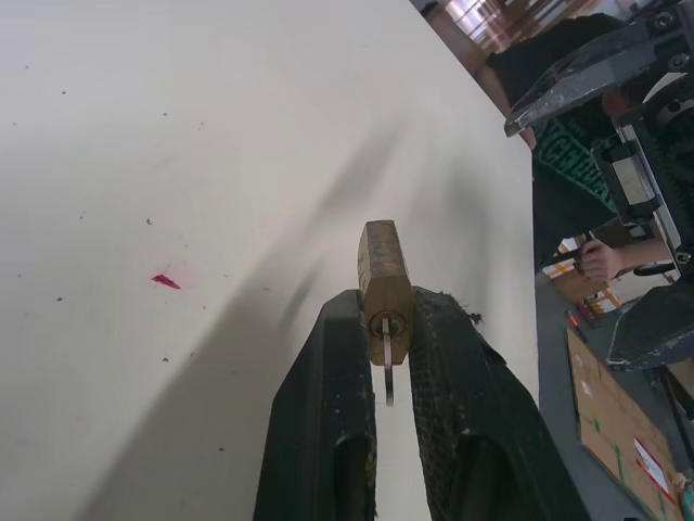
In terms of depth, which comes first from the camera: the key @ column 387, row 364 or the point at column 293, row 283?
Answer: key @ column 387, row 364
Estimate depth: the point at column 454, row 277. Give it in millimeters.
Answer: 249
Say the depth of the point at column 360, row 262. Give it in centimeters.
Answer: 10.4
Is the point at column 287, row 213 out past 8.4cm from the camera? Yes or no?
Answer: yes
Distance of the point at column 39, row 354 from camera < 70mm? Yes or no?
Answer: no
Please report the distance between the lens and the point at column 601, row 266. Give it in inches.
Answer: 38.4
